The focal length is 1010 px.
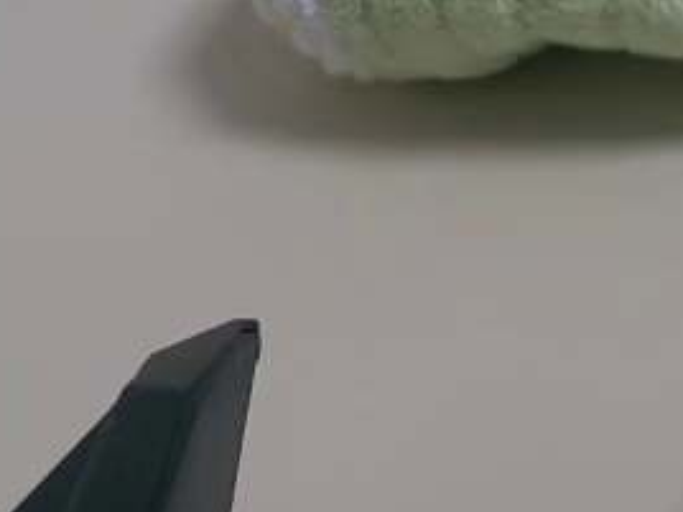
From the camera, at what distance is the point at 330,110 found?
8.65 inches

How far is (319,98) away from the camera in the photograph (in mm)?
224

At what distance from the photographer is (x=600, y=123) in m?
0.189

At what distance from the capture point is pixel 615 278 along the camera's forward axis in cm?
16.7

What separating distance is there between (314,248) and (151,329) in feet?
0.116

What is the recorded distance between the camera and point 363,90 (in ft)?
0.721

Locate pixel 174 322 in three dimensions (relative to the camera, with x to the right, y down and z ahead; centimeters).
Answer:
(-3.2, 1.3, 19.9)

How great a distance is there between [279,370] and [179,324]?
1.01 inches

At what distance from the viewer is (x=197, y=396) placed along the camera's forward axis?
0.101 meters

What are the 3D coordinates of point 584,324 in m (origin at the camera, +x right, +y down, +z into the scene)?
(0.040, 0.011, 0.164)

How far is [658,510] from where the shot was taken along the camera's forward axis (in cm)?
14.1

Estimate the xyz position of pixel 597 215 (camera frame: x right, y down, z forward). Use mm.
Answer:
(46, -7, 176)

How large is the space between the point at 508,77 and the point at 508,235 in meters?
0.041

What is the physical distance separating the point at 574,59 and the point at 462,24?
0.034m

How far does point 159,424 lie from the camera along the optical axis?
9.5cm

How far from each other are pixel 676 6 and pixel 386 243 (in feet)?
0.219

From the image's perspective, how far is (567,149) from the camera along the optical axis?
188 millimetres
